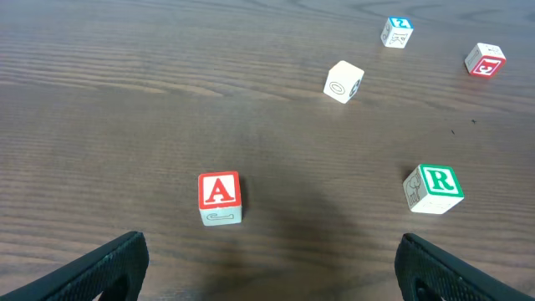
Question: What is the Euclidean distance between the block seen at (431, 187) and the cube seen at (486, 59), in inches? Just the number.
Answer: 9.8

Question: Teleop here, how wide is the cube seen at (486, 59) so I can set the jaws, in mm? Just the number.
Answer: 42

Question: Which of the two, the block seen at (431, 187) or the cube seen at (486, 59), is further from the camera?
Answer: cube

